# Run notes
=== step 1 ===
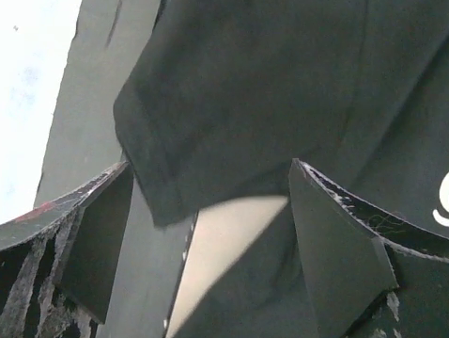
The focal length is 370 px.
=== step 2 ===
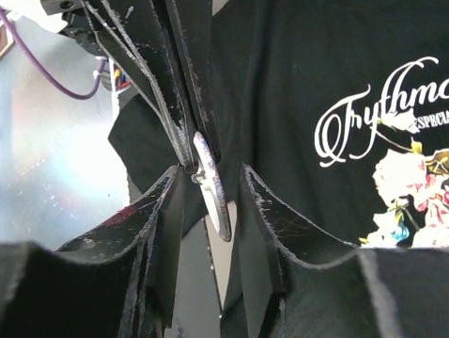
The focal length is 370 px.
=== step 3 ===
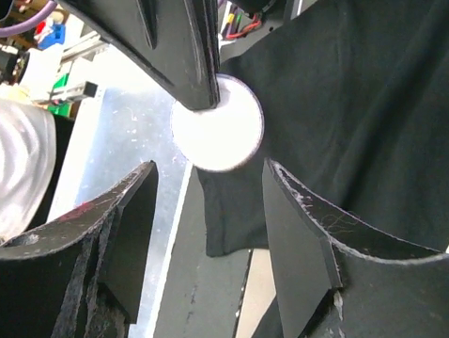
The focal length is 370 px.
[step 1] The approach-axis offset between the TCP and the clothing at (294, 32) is 11.9 cm.
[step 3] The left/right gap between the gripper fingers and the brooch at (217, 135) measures 0.3 cm right.
